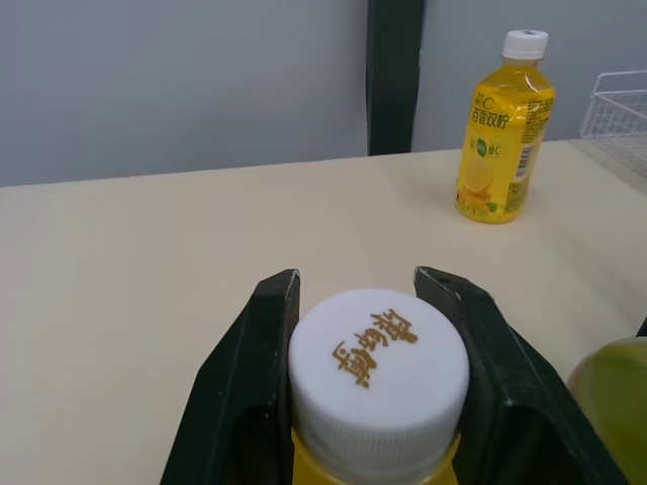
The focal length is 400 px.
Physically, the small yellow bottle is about 16.0 centimeters in length.
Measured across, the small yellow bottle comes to 6.2 centimeters.
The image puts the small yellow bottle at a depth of 31.9 centimeters.
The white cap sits 6.5 centimeters from the camera.
